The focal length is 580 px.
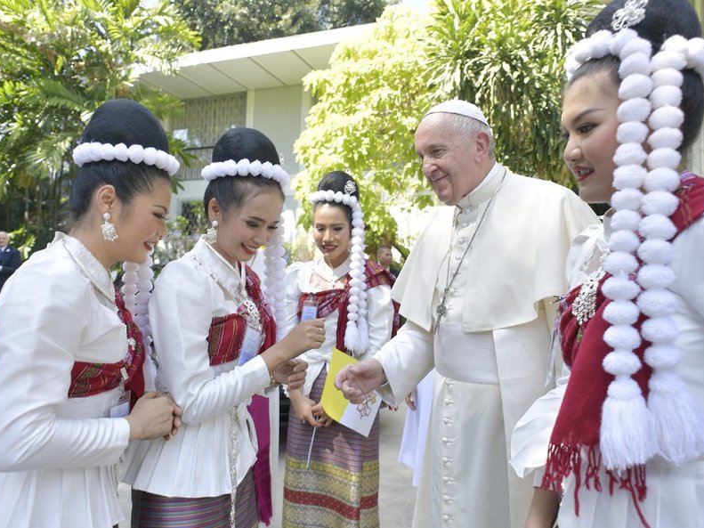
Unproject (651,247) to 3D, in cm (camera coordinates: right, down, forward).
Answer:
(56, -3, 107)

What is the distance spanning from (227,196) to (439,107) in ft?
3.23

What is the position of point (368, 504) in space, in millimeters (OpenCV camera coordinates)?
(94, 1316, 3155)

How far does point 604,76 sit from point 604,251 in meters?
0.43

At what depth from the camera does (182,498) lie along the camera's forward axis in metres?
1.80

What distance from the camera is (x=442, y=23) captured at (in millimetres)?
8096

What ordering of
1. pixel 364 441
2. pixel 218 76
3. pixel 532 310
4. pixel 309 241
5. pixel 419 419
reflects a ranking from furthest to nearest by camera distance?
pixel 218 76, pixel 309 241, pixel 419 419, pixel 364 441, pixel 532 310

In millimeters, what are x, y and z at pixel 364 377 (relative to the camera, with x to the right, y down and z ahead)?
(51, 456, 2306)

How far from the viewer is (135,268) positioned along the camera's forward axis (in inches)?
80.3

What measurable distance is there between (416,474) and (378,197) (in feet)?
18.2

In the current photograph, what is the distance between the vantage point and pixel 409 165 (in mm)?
8726

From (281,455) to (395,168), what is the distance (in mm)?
5241

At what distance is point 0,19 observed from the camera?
1061 cm

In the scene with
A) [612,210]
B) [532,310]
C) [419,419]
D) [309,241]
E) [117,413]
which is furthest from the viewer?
[309,241]

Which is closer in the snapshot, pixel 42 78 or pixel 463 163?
pixel 463 163

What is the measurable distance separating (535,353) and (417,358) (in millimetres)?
505

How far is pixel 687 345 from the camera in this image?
1.07 m

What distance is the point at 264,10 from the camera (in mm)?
20437

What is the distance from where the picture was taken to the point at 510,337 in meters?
2.15

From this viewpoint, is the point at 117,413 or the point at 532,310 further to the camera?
the point at 532,310

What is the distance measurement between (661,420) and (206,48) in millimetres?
21716

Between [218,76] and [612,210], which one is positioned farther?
[218,76]

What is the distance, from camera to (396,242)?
1008 cm
